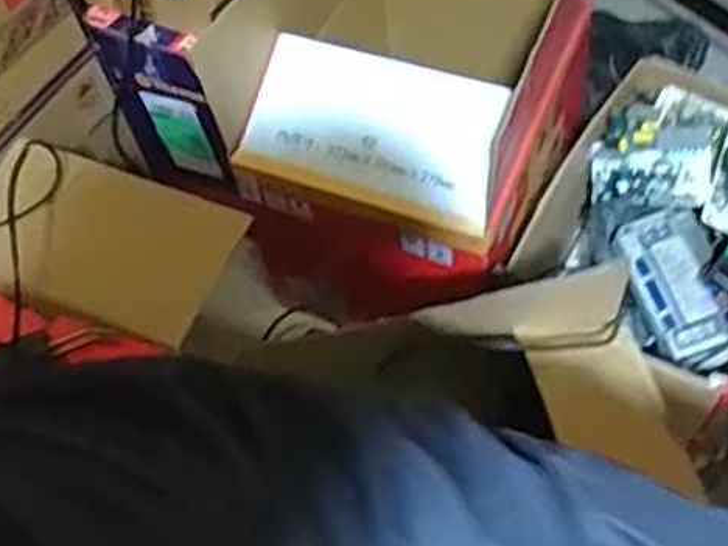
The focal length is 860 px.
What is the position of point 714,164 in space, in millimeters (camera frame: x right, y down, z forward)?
(383, -119, 912)

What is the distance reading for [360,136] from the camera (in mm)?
864

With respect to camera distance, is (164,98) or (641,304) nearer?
(641,304)

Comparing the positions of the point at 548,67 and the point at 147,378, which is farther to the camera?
the point at 548,67

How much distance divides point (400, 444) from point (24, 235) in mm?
697

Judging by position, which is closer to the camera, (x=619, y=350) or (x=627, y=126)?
(x=619, y=350)

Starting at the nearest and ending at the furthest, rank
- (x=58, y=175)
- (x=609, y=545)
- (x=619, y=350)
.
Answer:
(x=609, y=545)
(x=619, y=350)
(x=58, y=175)

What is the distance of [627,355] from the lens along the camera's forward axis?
664 millimetres

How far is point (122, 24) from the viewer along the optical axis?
954mm

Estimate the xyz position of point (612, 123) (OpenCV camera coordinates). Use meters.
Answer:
(0.287, -0.173, 0.976)

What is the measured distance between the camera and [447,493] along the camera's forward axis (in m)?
0.277

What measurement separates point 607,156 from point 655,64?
137 mm

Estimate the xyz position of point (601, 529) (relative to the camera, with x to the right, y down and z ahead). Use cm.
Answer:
(7.8, 8.4, 28.1)

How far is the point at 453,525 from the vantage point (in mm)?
279

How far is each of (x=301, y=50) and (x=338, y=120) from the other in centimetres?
8.3

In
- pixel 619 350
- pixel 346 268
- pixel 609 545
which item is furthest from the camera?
pixel 346 268

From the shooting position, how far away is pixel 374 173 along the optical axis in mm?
850

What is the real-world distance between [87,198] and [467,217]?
373mm

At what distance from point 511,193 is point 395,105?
14.6 centimetres

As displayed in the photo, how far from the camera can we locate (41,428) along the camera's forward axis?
0.777 ft

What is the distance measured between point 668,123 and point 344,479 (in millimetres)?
774

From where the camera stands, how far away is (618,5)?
1276mm

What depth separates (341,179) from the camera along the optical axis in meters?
0.859
